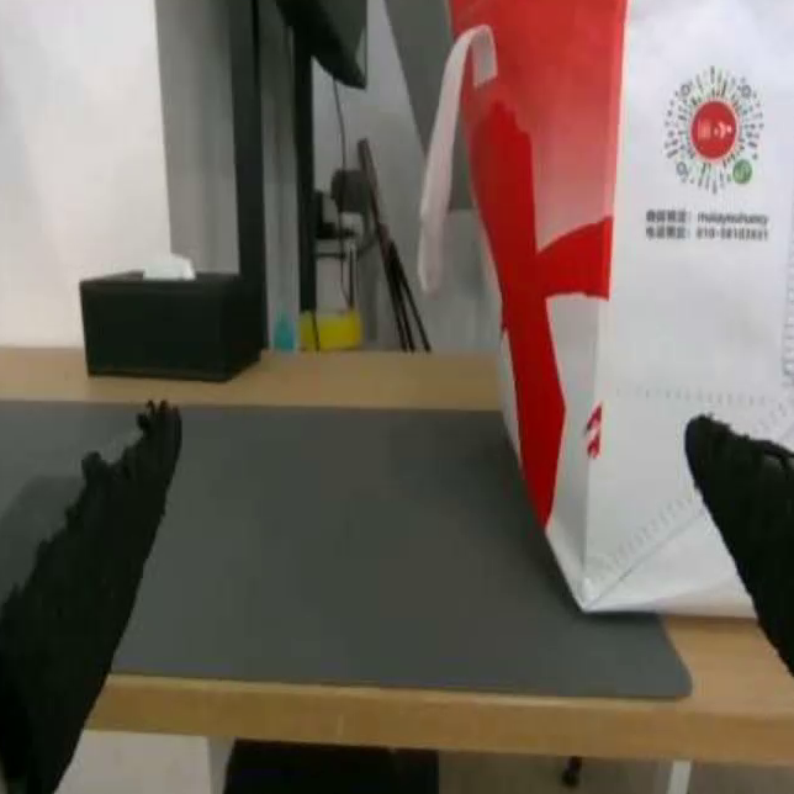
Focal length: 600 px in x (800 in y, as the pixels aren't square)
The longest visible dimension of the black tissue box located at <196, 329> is 22.2 centimetres.
